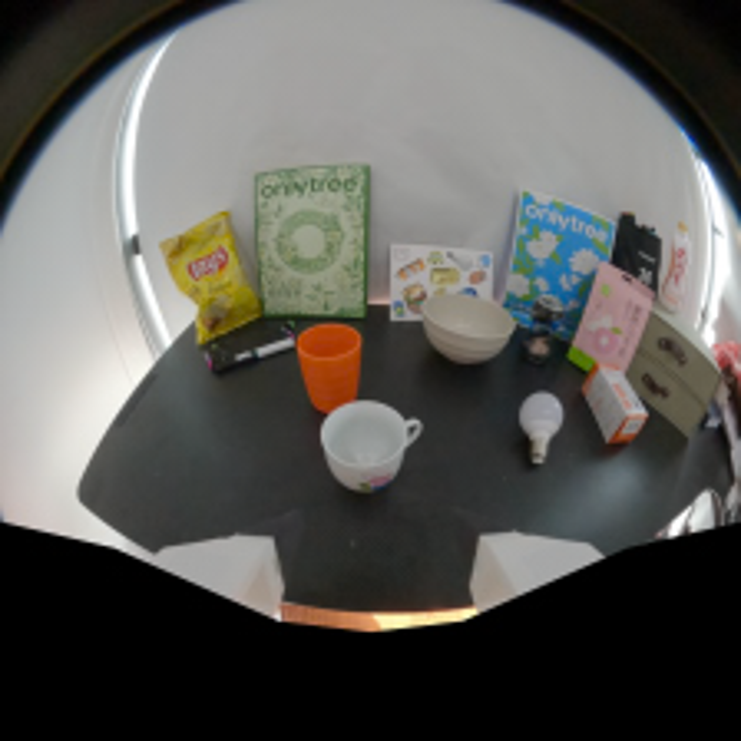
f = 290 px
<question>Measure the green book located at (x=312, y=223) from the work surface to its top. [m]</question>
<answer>0.280</answer>
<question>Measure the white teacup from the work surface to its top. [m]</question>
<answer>0.067</answer>
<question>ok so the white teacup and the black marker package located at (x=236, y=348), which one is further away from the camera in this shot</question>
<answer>black marker package</answer>
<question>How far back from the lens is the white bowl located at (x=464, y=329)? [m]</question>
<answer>0.492</answer>
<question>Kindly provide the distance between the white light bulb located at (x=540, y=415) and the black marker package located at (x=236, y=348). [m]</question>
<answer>0.474</answer>
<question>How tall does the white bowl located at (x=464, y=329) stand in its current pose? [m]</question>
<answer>0.076</answer>
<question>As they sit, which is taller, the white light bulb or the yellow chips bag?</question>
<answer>yellow chips bag</answer>
